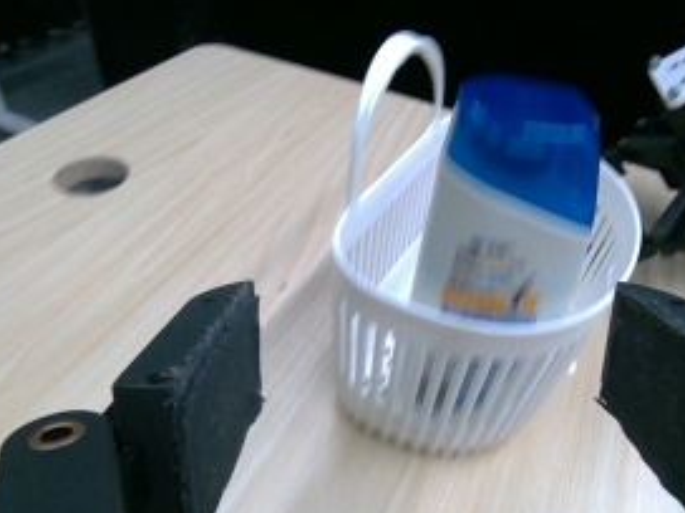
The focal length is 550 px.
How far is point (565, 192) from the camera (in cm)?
19.1
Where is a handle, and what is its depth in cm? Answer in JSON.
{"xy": [406, 46], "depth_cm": 20.8}
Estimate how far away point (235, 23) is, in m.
1.434
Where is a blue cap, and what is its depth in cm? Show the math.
Location: (525, 142)
Edge pixels: (451, 130), (597, 159)
Span in pixels = √((597 − 451)² + (159 − 130)²) = 149 px
Actual span ≈ 5.2 cm
Depth = focal length × actual span ÷ span in pixels = 550 × 5.2 ÷ 149 = 19.2 cm
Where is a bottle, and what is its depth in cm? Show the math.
Location: (512, 199)
Edge pixels: (436, 183), (591, 217)
Span in pixels = √((591 − 436)² + (217 − 183)²) = 159 px
Actual span ≈ 5.8 cm
Depth = focal length × actual span ÷ span in pixels = 550 × 5.8 ÷ 159 = 20.1 cm
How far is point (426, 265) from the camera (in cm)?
22.6
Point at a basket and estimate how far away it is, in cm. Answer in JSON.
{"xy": [447, 375], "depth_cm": 21.4}
